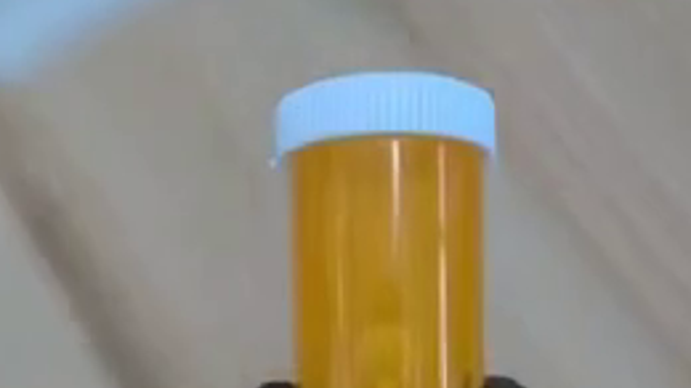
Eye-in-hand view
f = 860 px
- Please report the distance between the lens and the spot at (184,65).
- Approx. 21.4 cm.
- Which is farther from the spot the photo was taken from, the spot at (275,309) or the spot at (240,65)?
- The spot at (275,309).
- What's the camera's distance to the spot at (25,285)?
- Approx. 34.4 cm.
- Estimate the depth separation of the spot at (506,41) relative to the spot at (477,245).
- Approx. 11.8 cm.
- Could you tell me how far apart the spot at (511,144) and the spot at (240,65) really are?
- Approx. 6.8 cm.
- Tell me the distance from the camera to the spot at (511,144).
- Approx. 20.6 cm.
